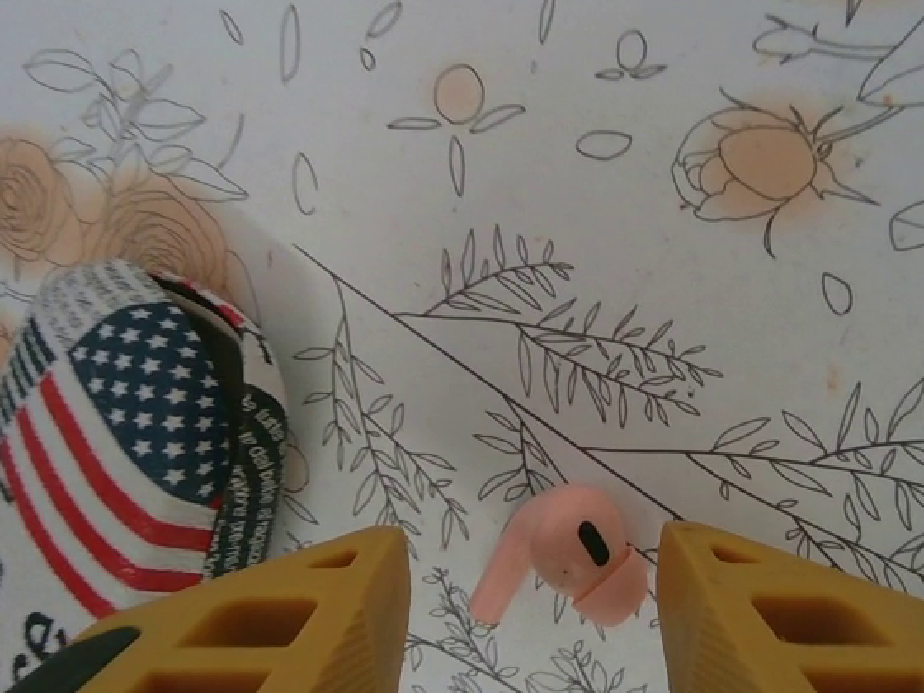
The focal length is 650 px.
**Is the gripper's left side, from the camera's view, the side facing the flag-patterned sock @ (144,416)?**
yes

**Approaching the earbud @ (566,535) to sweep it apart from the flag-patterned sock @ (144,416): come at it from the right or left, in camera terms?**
left

